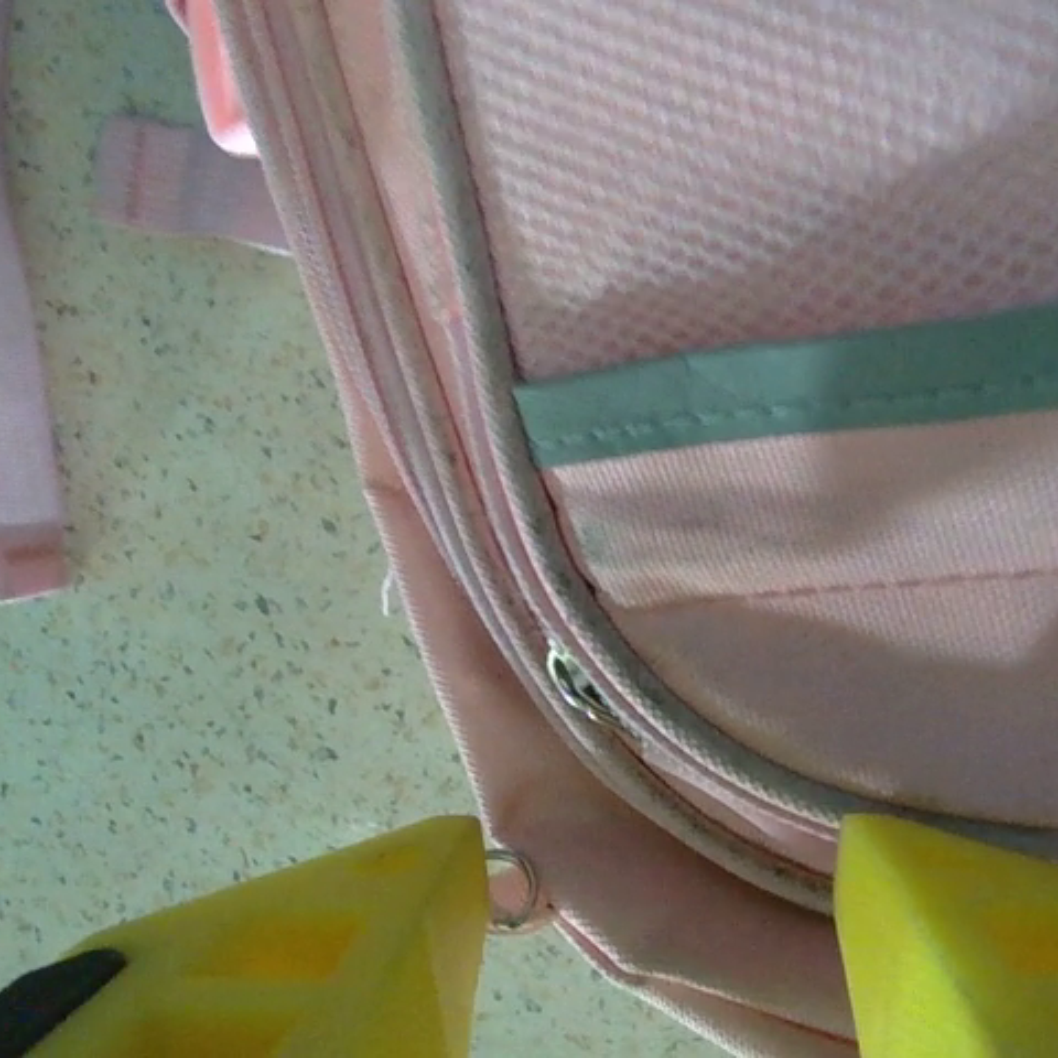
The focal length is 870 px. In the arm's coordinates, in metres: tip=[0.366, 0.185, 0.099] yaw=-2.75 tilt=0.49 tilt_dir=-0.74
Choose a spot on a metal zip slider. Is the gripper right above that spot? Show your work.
Metal zip slider: pixel (580, 684)
Going straight down, the gripper lands at: (682, 818)
Gap right in the image ≈ -0.011 m
Gap up in the image ≈ 0.018 m
Image right, in the arm's axes = (cos(yaw), sin(yaw)) = (cos(-2.75), sin(-2.75)) = (-0.924, -0.382)
Image up, in the arm's axes = (-sin(yaw), cos(yaw)) = (0.382, -0.924)
Move = gap right · image right + gap up · image up = -0.011 · (-0.924, -0.382) + 0.018 · (0.382, -0.924) = (0.017, -0.012) m
Goal = tip + move = (0.366, 0.185) + (0.017, -0.012) = (0.383, 0.173) m
Length of the move = √(0.017² + (-0.012)²) = 0.021 m
Lined up (within 0.02 m)? 0.021 ≥ 0.02, so no
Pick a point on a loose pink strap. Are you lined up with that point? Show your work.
Loose pink strap: pixel (3, 331)
Going straight down, the gripper lands at: (682, 818)
Gap right in the image ≈ -0.191 m
Gap up in the image ≈ 0.086 m
Image right, in the arm's axes = (cos(yaw), sin(yaw)) = (cos(-2.75), sin(-2.75)) = (-0.924, -0.382)
Image up, in the arm's axes = (-sin(yaw), cos(yaw)) = (0.382, -0.924)
Move = gap right · image right + gap up · image up = -0.191 · (-0.924, -0.382) + 0.086 · (0.382, -0.924) = (0.209, -0.007) m
Goal = tip + move = (0.366, 0.185) + (0.209, -0.007) = (0.575, 0.178) m
Length of the move = √(0.209² + (-0.007)²) = 0.209 m
Lined up (within 0.02 m)? 0.209 ≥ 0.02, so no
